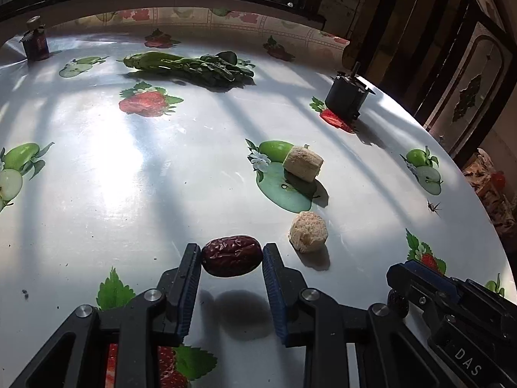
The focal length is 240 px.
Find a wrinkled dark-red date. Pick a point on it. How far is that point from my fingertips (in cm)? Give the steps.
Where the fingertips would meet: at (231, 249), depth ≈ 13.1 cm
Wrinkled dark-red date: at (233, 255), depth ≈ 11.1 cm
Forward = object depth - fingertip depth = 11.1 - 13.1 = -2.0 cm
Right of the fingertips ≈ 0.1 cm
Down from the fingertips ≈ -0.2 cm
Total distance = √(forward² + right² + down²) = √((-2.0)² + 0.1² + (-0.2)²) = 2.0 cm
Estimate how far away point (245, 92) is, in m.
0.30
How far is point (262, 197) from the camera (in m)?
0.18
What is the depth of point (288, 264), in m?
0.15
